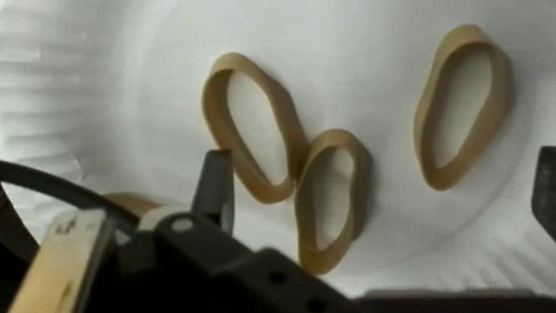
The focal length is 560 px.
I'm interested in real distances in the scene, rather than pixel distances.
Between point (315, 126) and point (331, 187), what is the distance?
2.5 centimetres

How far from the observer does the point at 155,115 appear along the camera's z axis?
0.635 ft

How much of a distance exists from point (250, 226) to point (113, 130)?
0.208ft

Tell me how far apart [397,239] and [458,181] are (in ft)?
0.122

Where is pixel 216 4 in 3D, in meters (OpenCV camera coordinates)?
(-0.019, -0.048, 0.171)

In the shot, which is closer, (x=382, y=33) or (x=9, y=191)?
(x=382, y=33)

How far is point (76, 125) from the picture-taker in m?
0.192

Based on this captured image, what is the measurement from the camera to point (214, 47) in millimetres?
179

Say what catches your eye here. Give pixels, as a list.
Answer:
- tan oval rubber band (359,186)

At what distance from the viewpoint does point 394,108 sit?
7.38 inches

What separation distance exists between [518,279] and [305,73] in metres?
0.118

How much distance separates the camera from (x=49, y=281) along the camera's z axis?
0.326 ft

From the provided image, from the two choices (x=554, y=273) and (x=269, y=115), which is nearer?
(x=269, y=115)

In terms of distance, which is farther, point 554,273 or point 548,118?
point 554,273

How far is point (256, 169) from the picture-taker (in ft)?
0.659

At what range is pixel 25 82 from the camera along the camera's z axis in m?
0.181

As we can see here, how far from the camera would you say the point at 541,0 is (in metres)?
0.165

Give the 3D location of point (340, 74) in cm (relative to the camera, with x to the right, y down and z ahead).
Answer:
(2.1, -2.7, 18.2)
